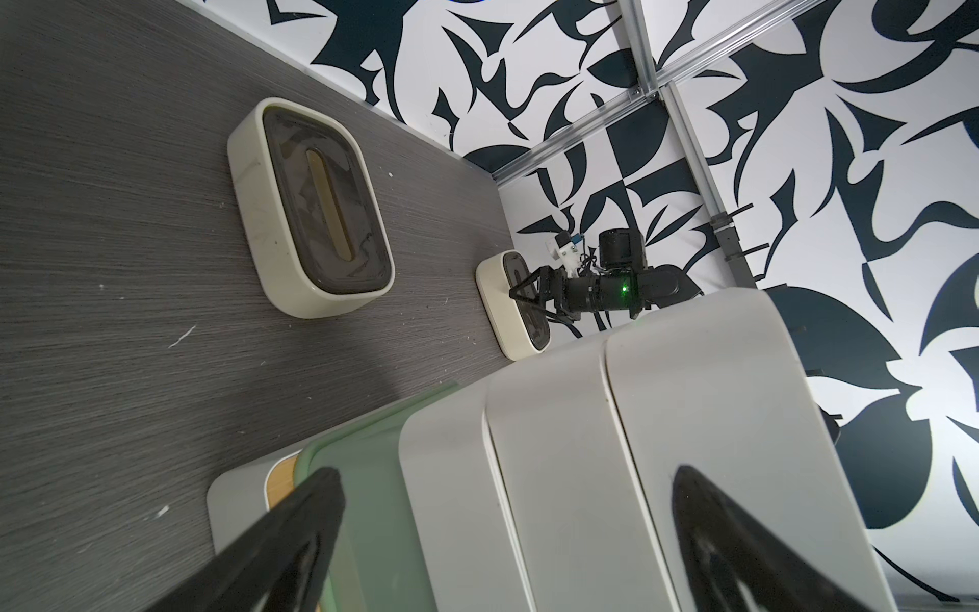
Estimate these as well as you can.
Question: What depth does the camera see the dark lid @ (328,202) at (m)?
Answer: Approx. 0.351 metres.

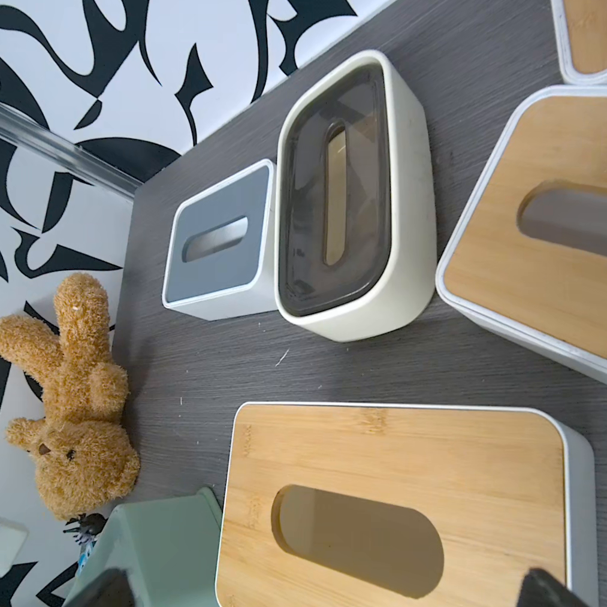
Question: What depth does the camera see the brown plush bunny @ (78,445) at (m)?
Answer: Approx. 0.544 metres.

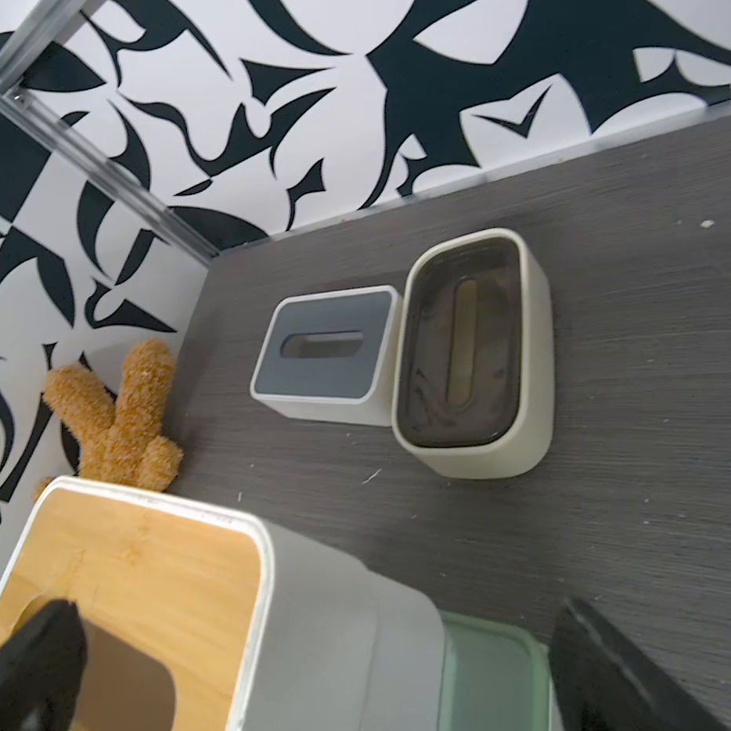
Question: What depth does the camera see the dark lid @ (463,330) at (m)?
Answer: Approx. 0.459 metres.

